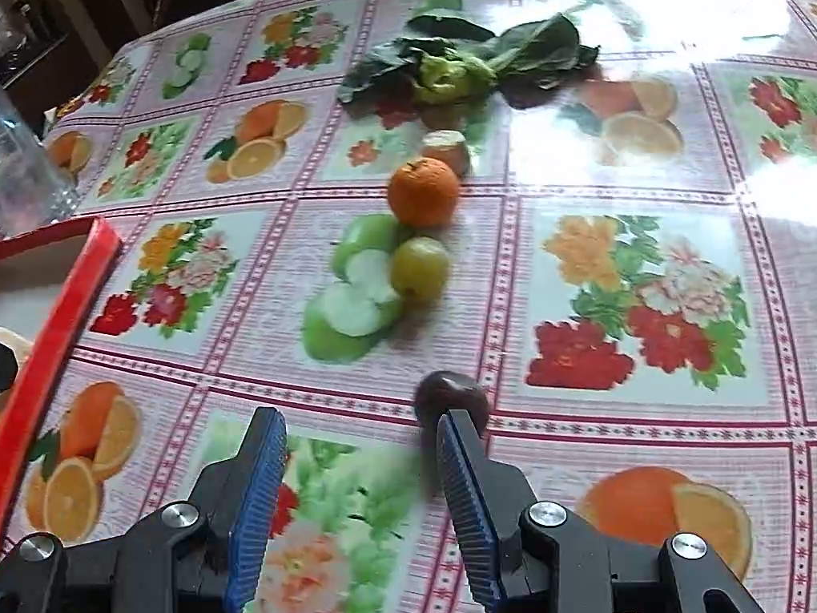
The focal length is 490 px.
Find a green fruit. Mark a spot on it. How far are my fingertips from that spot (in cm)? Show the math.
Where the fingertips would meet: at (360, 430), depth ≈ 12.9 cm
Green fruit: at (420, 261), depth ≈ 19.6 cm
Ahead = object depth - fingertip depth = 19.6 - 12.9 = 6.7 cm
Right of the fingertips ≈ 2.5 cm
Down from the fingertips ≈ -5.0 cm
Distance = sqrt(ahead^2 + right^2 + down^2) = sqrt(6.7^2 + 2.5^2 + (-5.0)^2) = 8.7 cm
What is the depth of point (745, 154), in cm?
19.5
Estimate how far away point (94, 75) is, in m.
1.43
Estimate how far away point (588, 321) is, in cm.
17.9
